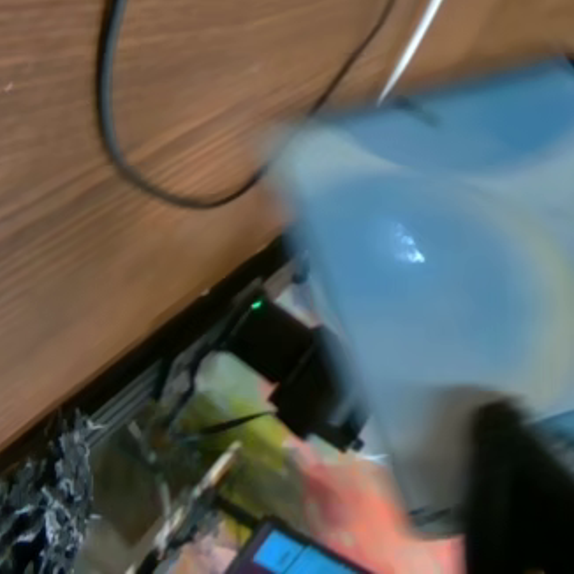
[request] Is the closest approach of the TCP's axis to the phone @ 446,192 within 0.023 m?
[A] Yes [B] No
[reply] [B] No
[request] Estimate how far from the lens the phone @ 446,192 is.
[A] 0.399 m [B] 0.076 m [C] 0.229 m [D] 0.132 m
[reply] [D] 0.132 m
